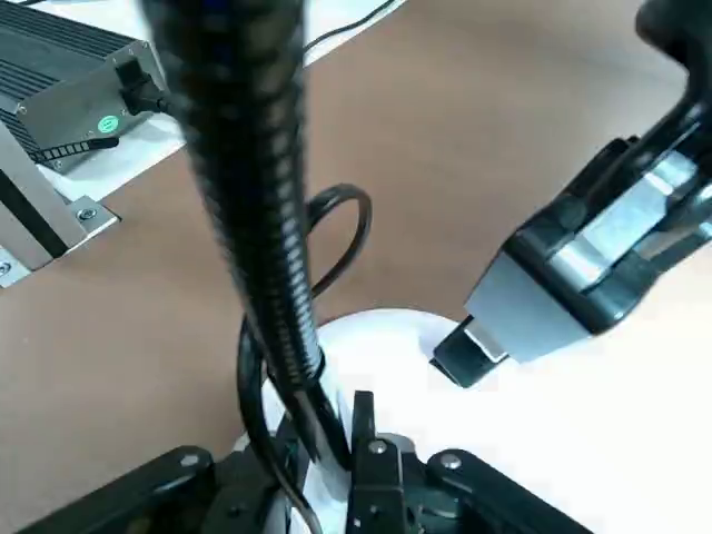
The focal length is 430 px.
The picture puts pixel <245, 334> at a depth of 85 mm.
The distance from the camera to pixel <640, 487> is 189 mm.
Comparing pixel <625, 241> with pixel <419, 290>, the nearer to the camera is pixel <625, 241>.
